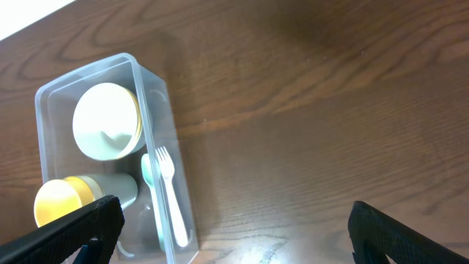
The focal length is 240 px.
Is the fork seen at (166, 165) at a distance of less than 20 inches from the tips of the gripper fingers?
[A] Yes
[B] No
A
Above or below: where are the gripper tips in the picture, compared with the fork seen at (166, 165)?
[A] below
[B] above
A
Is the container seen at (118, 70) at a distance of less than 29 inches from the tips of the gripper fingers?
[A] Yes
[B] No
A
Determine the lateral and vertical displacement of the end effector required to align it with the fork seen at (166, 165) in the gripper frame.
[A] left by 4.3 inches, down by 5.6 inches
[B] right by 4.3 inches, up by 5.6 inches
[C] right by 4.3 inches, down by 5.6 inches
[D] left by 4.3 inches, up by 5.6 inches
A
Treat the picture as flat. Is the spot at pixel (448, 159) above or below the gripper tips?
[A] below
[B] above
B
